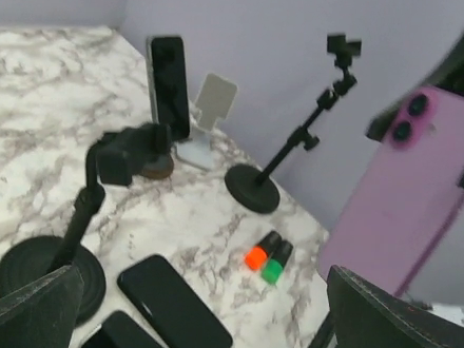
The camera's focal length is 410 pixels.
Which way should the phone stand @ 119,155 slide to get closer to the centre of the photo, right or left? Answer: right
Pushing the phone stand @ 119,155 leftward: does that bring it nearer the image centre? Answer: no
